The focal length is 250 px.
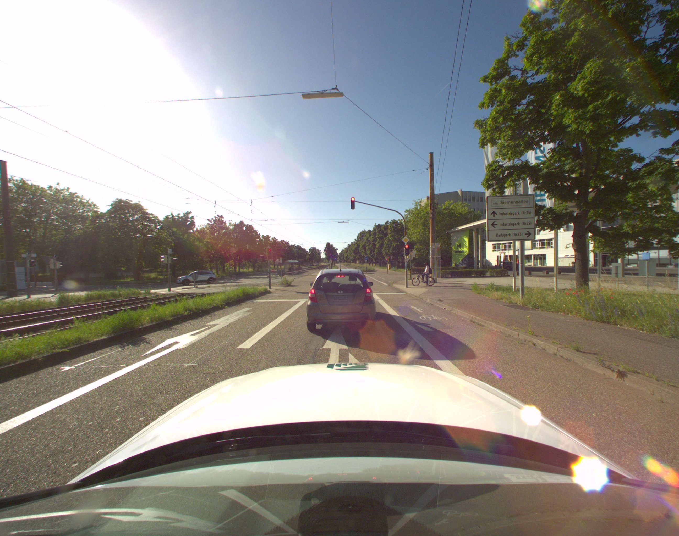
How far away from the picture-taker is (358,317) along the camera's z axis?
577 cm

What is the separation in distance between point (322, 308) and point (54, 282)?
173 feet

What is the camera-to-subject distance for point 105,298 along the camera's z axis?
45.0 ft

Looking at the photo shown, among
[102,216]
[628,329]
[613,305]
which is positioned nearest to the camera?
[628,329]

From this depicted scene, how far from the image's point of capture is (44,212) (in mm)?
38912

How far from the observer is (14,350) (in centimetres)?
405

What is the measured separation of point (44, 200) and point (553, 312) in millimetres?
65300

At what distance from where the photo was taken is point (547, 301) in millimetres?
8701

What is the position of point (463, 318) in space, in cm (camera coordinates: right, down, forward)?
(352, 152, 752)

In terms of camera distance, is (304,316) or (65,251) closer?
(304,316)

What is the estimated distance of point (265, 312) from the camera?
874 cm

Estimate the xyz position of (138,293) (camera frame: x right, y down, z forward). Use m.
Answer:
(-12.96, 1.69, 15.97)

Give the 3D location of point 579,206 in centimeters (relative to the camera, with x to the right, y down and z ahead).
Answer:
(943, -239, 1017)

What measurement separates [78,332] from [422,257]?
170 ft

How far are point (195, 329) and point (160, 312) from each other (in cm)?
151

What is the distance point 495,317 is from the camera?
23.0ft

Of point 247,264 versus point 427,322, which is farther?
point 247,264

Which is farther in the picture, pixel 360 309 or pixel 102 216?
pixel 102 216

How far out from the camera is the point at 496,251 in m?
76.4

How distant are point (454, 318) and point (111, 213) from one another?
5008cm

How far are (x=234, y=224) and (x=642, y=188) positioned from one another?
73.3 metres

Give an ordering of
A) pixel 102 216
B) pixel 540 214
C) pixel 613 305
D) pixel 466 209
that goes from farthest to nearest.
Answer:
1. pixel 466 209
2. pixel 102 216
3. pixel 540 214
4. pixel 613 305

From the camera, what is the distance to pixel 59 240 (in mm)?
45687
